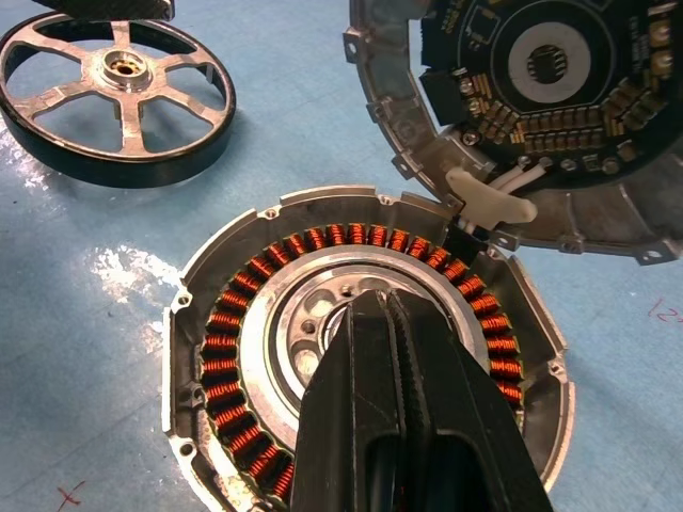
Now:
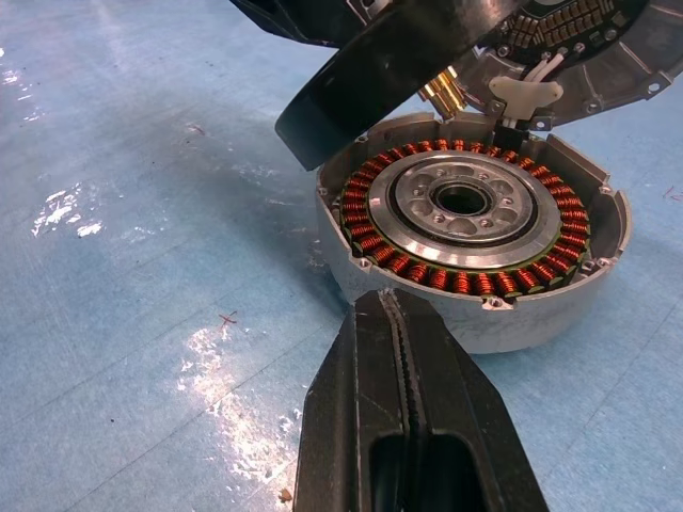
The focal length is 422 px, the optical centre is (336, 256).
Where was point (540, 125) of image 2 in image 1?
[503, 241]
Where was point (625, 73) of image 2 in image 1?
[620, 220]
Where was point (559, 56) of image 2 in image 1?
[540, 168]
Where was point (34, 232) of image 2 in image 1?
out of view
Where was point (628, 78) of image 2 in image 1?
[622, 228]
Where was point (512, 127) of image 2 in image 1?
[469, 232]
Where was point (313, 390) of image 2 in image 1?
on the gripper
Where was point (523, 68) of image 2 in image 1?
[492, 167]
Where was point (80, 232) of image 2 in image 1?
out of view
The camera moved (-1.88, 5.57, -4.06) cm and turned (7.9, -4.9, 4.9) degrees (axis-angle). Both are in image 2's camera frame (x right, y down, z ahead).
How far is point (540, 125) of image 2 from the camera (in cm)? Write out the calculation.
Match in image 1: (503, 241)
Lens distortion: small
With the camera's turn undone = (503, 241) rotated by (-7.9, 4.9, -4.9) degrees = (547, 283)
Shift in y = 283 - 125 = 158 px
Pixels from centre = 283 - 256 = 27 px
Depth = (focal length × move down - pixels from centre × move ahead) / shift = (422 × 5.57 - 27 × (-4.06)) / 158 = (2350.54 - (-109.62)) / 158 = 2460.16 / 158 = 15.6 cm
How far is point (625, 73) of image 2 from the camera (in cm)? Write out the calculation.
Match in image 1: (620, 220)
Lens distortion: small
With the camera's turn undone = (620, 220) rotated by (-7.9, 4.9, -4.9) degrees = (672, 251)
Shift in y = 251 - 73 = 178 px
Pixels from centre = 251 - 256 = -5 px
Depth = (focal length × move down - pixels from centre × move ahead) / shift = (422 × 5.57 - (-5) × (-4.06)) / 178 = (2350.54 - 20.3) / 178 = 2330.24 / 178 = 13.1 cm
